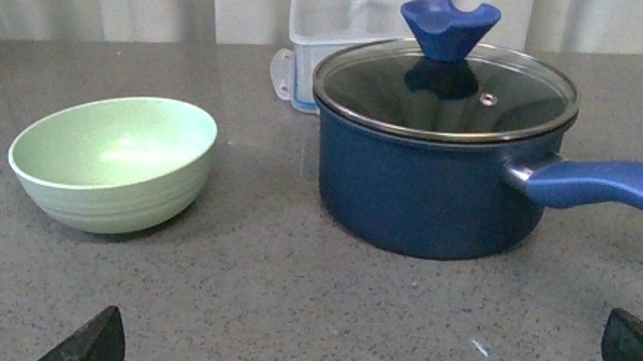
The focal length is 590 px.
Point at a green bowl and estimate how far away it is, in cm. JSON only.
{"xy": [112, 166], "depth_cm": 43.7}
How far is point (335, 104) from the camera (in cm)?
34.4
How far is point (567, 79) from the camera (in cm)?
36.8
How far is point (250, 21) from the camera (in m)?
0.73
